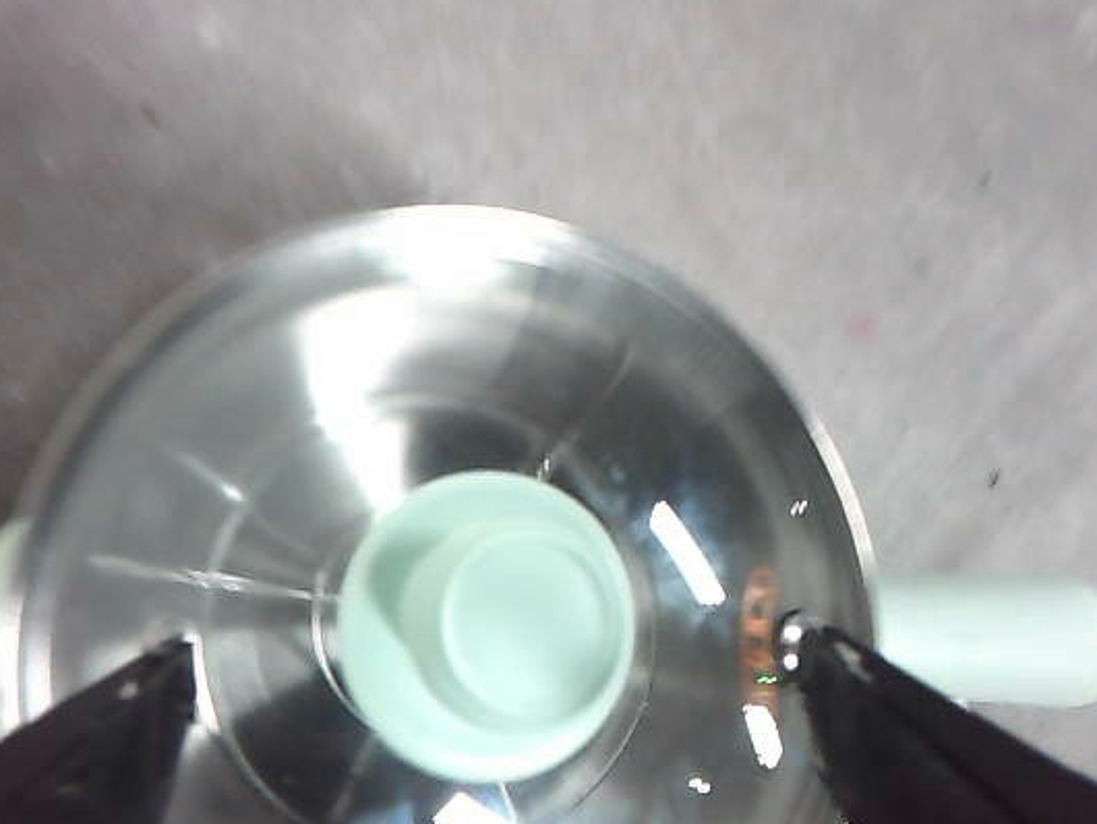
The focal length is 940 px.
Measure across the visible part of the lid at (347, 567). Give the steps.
Actual size: about 15.1 cm
Opposite edges: (22, 566), (862, 571)
Size in the image = sqrt((862 - 22)^2 + (571 - 566)^2) = 840 px
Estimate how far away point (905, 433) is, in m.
0.357
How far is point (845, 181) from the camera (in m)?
0.372
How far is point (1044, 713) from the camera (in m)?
0.348
